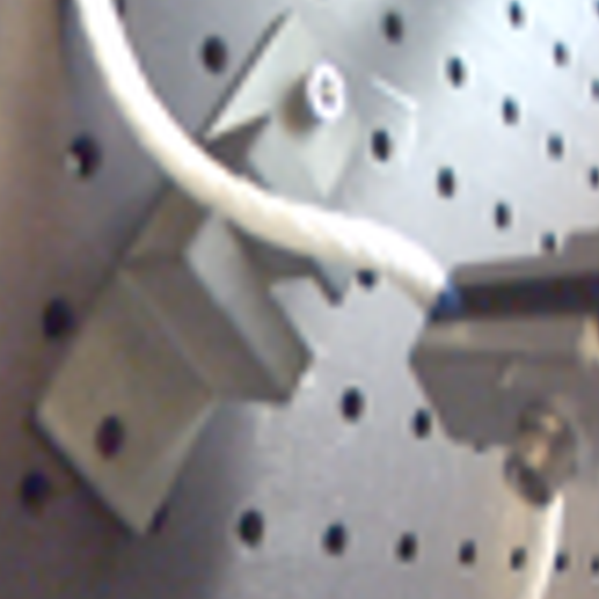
Input: What margin of depth does pixel column 485, row 536 have over pixel column 135, row 281?
Options: 66 millimeters | 121 millimeters
Output: 66 millimeters
Input: What margin of depth does pixel column 412, row 178 have over pixel column 25, row 62?
Options: 58 millimeters | 97 millimeters | 35 millimeters
Output: 58 millimeters
Input: What margin of depth does pixel column 441, row 449 have over pixel column 288, row 463?
Options: 8 millimeters | 29 millimeters | 56 millimeters | 15 millimeters
Output: 29 millimeters
Input: 300 millimeters: is pixel column 157, row 91 farther than that from the camera?
Options: Yes | No
Output: No
Input: How far apart are pixel column 157, row 91 and pixel column 25, row 62 in real space, point to point?
Options: 27 millimeters | 15 millimeters
Output: 27 millimeters
Input: Please give distance of pixel column 288, row 463 from pixel column 412, row 178.
Options: 137 millimeters | 63 millimeters
Output: 63 millimeters
Input: How far from pixel column 485, row 536 is pixel column 135, row 281?
Options: 84 millimeters | 118 millimeters | 42 millimeters | 59 millimeters
Output: 118 millimeters
